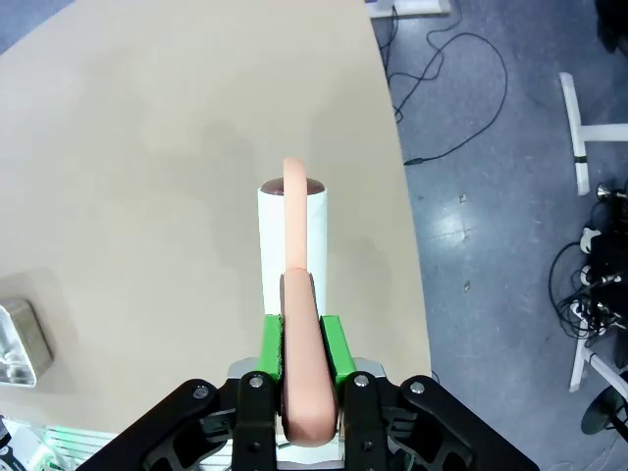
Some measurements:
Question: Tell me which of the point at (189, 201) and the point at (444, 22) sits nearer to the lens.
Answer: The point at (189, 201).

Question: Could you estimate how far the point at (549, 27) is from the camera?
Answer: 0.973m.

Question: What's the depth of the point at (541, 285) in this frame?
Answer: 1.184m.

